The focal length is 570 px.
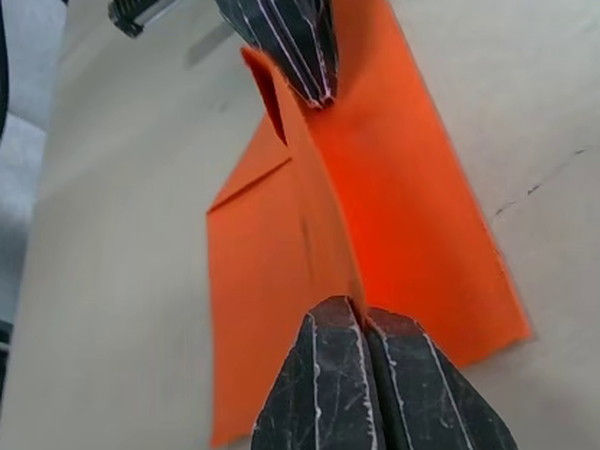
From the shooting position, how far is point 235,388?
0.433 feet

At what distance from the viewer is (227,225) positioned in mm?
161

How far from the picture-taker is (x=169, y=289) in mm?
163

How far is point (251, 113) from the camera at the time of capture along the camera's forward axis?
177 mm

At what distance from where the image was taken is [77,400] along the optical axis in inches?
6.52

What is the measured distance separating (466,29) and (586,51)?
31mm

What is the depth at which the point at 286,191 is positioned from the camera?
15.2 centimetres

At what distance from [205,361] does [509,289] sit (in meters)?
0.077

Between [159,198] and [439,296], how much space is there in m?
0.108

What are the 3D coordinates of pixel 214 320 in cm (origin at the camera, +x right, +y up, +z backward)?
(-2.2, -2.5, -14.7)

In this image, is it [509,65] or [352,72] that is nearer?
[509,65]

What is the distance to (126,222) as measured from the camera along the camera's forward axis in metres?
0.193

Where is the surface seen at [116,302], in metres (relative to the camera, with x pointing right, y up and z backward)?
(-0.057, -0.024, -0.177)

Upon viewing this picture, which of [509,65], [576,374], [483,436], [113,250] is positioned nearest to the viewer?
[483,436]

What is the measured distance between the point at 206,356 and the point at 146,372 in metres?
0.022

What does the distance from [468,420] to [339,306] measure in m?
0.036

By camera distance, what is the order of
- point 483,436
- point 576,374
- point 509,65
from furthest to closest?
point 509,65, point 576,374, point 483,436

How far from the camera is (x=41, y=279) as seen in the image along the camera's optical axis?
0.212m

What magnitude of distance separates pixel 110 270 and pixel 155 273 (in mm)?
24

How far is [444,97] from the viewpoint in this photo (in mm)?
131

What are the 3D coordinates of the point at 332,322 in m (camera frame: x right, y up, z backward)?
(0.005, -0.014, -0.083)

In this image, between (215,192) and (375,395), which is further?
(215,192)
